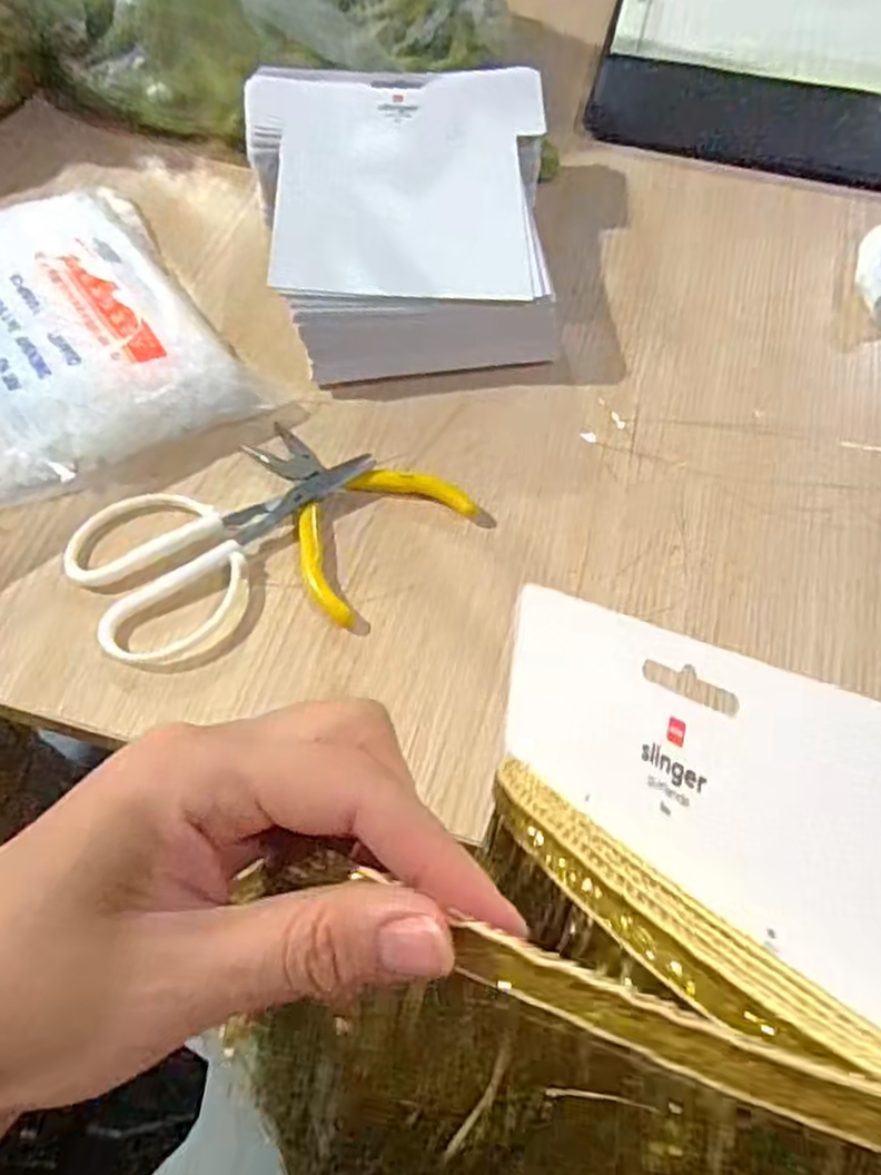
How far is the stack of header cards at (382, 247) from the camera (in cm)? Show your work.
Edges: (401, 74), (401, 379)
Actual size across the line of sight ≈ 16.9 cm
Apparent size = 379 − 74 = 305 px
Focal length ≈ 820 px
Distance from the camera = focal length × actual size ÷ apparent size = 820 × 16.9 ÷ 305 = 45.4 cm
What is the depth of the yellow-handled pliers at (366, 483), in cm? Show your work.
Edges: (246, 450), (481, 514)
Actual size across the line of sight ≈ 11.6 cm
Apparent size = √((481 − 246)² + (514 − 450)²) = 244 px
Distance from the camera = focal length × actual size ÷ apparent size = 820 × 11.6 ÷ 244 = 39.0 cm
